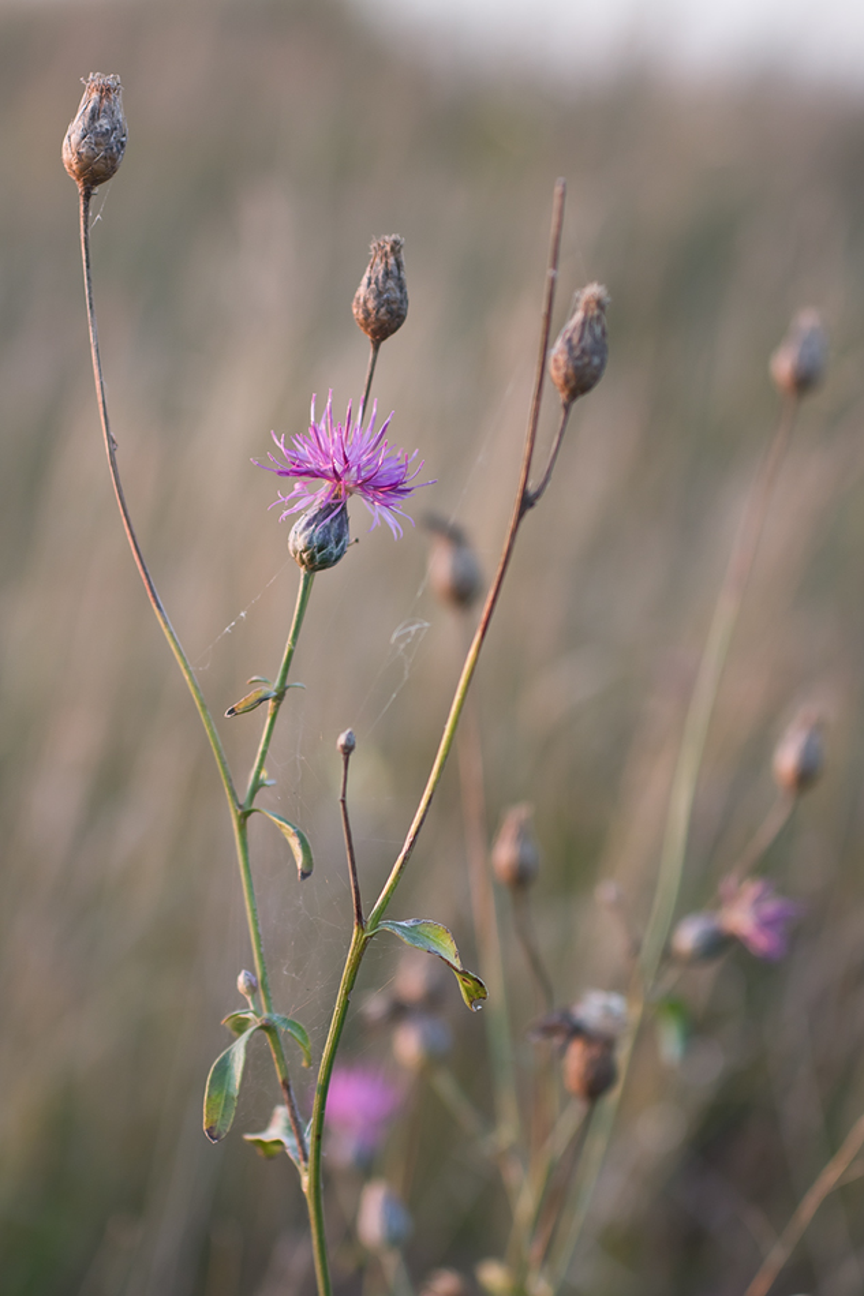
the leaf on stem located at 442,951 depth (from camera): 18.4 centimeters
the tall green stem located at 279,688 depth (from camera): 18.9 centimeters
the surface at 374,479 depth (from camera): 20.2 centimeters
